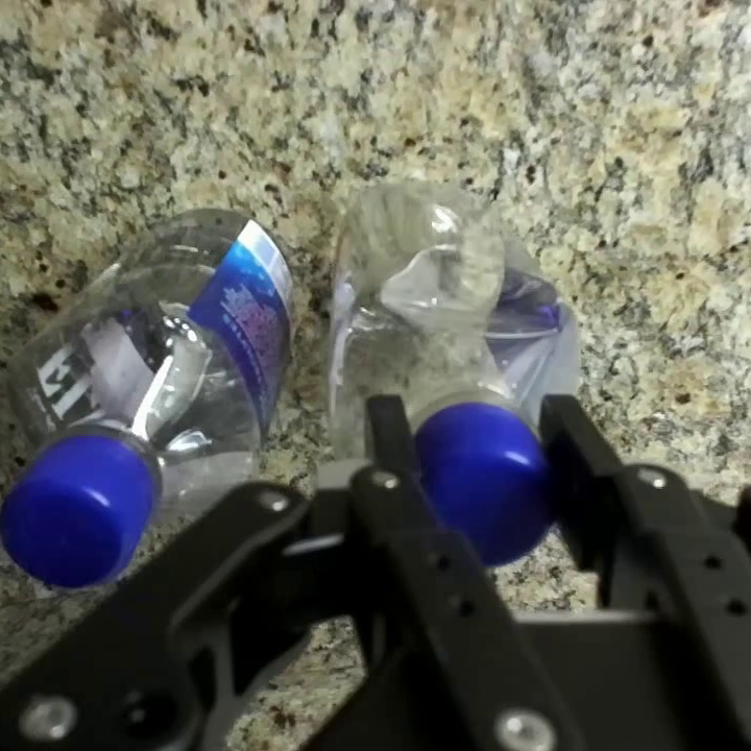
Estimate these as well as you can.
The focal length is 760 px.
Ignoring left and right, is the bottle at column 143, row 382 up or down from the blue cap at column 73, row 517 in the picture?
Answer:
up
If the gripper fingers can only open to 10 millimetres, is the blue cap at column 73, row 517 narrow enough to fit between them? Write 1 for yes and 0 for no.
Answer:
0
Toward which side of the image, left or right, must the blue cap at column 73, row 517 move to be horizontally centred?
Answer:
right
